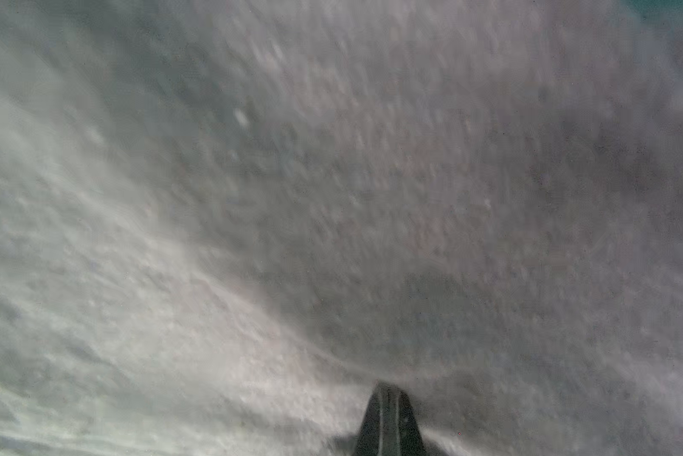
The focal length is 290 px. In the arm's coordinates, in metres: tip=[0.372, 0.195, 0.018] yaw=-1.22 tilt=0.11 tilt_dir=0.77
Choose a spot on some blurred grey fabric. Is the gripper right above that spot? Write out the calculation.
Blurred grey fabric: pixel (321, 177)
Going straight down, the gripper lands at: (379, 409)
Offset right in the image ≈ -0.015 m
Offset up in the image ≈ 0.072 m
Image right, in the arm's axes = (cos(yaw), sin(yaw)) = (cos(-1.22), sin(-1.22)) = (0.344, -0.939)
Image up, in the arm's axes = (-sin(yaw), cos(yaw)) = (0.939, 0.344)
Move = offset right × image right + offset up × image up = -0.015 × (0.344, -0.939) + 0.072 × (0.939, 0.344) = (0.062, 0.039) m
Target = tip + move = (0.372, 0.195) + (0.062, 0.039) = (0.434, 0.234) m
Distance to move = √(0.062² + 0.039²) = 0.073 m
Lined up (within 0.02 m)? 0.073 ≥ 0.02, so no
